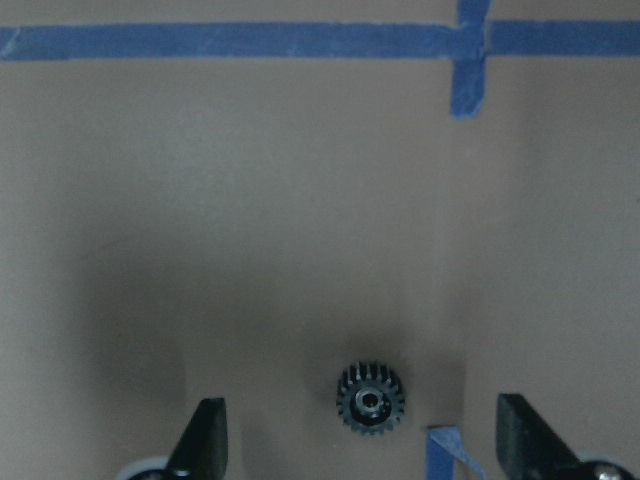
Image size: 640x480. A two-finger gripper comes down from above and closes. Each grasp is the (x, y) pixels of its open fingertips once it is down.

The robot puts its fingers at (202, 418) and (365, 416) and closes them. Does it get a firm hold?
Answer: No

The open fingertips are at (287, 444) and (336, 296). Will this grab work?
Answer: No

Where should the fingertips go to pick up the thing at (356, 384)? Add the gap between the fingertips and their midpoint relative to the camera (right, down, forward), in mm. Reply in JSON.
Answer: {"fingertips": [[303, 400], [435, 389]], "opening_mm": 44, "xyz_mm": [16, 51, 155]}

